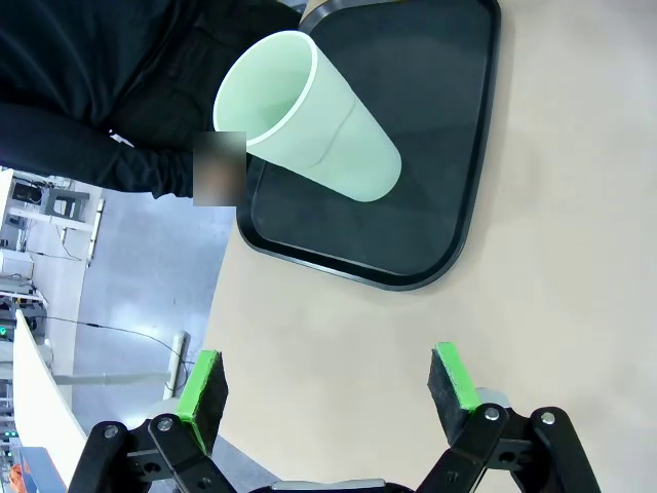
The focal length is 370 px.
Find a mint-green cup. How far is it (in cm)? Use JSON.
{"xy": [308, 118], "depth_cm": 21.1}
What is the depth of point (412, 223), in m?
0.314
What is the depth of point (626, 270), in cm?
21.4
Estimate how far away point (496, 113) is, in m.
0.290
